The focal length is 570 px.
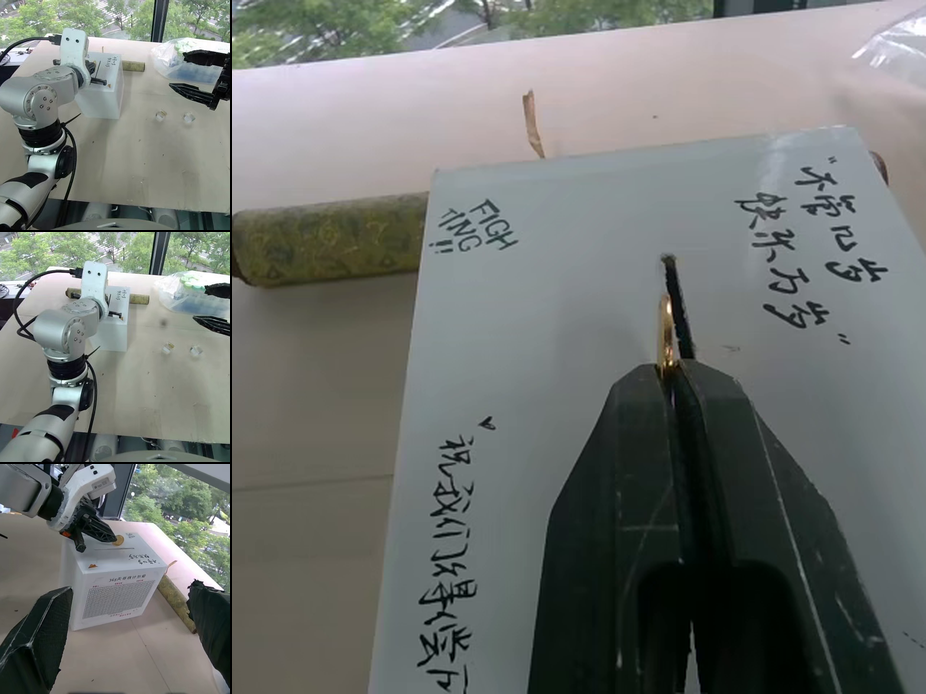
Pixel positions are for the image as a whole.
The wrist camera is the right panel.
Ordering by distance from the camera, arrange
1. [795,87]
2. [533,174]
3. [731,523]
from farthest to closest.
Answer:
1. [795,87]
2. [533,174]
3. [731,523]

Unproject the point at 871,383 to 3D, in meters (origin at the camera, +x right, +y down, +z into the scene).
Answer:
(0.059, 0.007, 0.111)

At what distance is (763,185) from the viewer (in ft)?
0.463

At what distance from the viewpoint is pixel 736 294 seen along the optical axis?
0.414ft

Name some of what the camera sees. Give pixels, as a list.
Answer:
- gold coin [665, 337]

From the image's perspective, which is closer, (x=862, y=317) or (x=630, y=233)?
(x=862, y=317)

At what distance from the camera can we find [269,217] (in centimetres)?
32.4

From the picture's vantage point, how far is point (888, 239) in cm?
12.6

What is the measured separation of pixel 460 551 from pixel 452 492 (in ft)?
0.038

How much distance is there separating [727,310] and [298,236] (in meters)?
0.274

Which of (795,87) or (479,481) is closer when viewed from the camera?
(479,481)

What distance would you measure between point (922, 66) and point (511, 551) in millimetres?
411

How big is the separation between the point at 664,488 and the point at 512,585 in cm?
4.5

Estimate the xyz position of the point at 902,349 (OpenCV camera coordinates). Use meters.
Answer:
(0.068, 0.000, 0.115)

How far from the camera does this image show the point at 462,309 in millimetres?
134

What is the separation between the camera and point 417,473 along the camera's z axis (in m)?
0.113

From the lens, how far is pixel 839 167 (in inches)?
5.47

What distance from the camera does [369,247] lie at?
322mm
